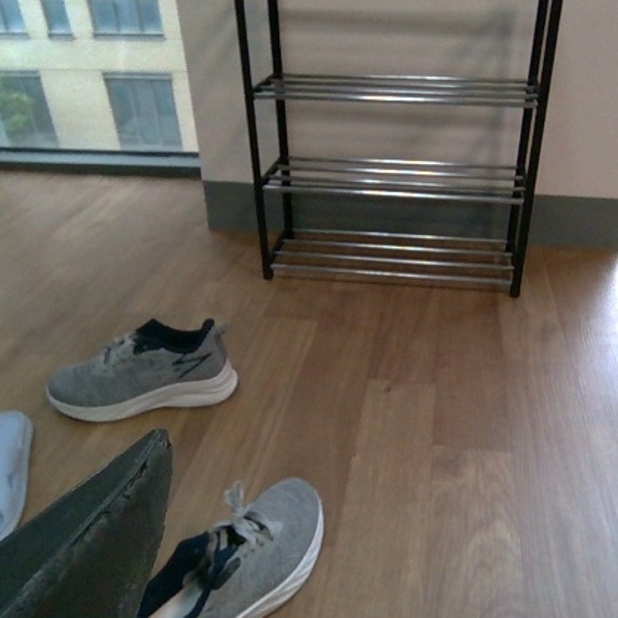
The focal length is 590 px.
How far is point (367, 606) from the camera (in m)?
0.60
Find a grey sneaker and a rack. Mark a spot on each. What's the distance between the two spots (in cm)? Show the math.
Grey sneaker: pixel (155, 367), depth ≈ 81.9 cm
Rack: pixel (303, 252), depth ≈ 126.0 cm
Offset across the image ≈ 26.3 cm
Depth offset = 126.0 − 81.9 = 44.1 cm
Straight-line distance = √(offset across the image² + depth offset²) = √(26.3² + 44.1²) = 51.3 cm
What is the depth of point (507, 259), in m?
1.25
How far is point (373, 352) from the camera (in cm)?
96.5
